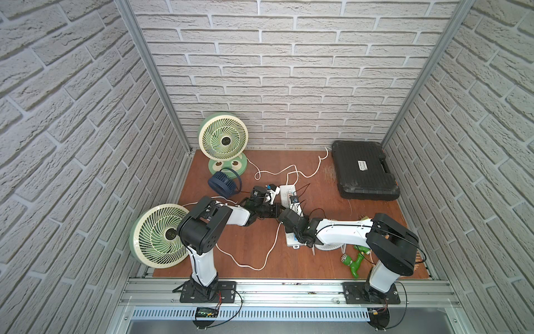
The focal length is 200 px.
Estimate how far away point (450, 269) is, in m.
0.773
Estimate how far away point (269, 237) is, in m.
0.893
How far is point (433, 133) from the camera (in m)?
0.858
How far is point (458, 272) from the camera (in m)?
0.739
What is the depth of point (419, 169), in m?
0.935
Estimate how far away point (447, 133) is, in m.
0.784
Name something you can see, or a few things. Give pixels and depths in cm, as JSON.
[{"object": "navy blue small fan", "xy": [222, 184], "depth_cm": 92.3}, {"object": "black tool case", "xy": [363, 172], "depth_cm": 104.3}, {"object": "aluminium front rail", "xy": [447, 294], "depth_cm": 78.6}]
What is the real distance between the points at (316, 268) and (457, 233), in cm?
53.3
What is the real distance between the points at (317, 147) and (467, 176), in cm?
70.6
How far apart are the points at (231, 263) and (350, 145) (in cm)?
86.6
